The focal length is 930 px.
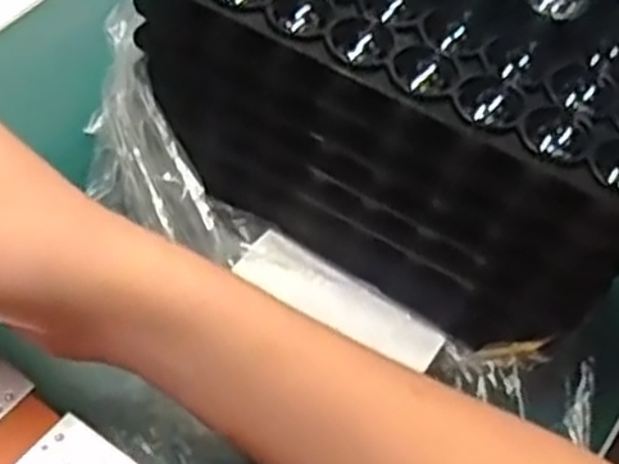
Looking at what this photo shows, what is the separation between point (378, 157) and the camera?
13.25 inches

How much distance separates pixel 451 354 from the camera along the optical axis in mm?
358

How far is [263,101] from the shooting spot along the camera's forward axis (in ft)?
1.135

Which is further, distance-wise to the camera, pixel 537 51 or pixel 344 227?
pixel 344 227

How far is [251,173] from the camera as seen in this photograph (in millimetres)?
369

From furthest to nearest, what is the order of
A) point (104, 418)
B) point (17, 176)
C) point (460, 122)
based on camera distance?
point (104, 418) > point (460, 122) > point (17, 176)

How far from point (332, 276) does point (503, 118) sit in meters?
0.090

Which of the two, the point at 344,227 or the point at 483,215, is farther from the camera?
the point at 344,227

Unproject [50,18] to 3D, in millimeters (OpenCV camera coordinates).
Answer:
(-141, -117, 501)

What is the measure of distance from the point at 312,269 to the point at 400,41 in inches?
3.57

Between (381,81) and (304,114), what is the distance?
3.9 centimetres

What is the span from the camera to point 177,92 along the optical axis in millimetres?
360

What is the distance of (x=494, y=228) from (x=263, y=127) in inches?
3.63

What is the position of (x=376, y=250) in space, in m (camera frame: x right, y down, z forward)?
(0.026, 0.008, 0.372)

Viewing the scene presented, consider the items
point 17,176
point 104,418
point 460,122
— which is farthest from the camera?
point 104,418

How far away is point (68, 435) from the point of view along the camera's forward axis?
0.306m

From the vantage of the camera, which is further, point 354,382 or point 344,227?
point 344,227

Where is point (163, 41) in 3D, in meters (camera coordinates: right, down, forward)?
(-0.055, -0.071, 0.349)

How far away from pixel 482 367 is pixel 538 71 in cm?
11.4

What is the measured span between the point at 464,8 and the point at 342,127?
5.7 cm

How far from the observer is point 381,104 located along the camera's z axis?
0.316 m

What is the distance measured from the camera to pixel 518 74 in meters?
0.320

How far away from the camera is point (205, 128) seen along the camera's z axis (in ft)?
1.196
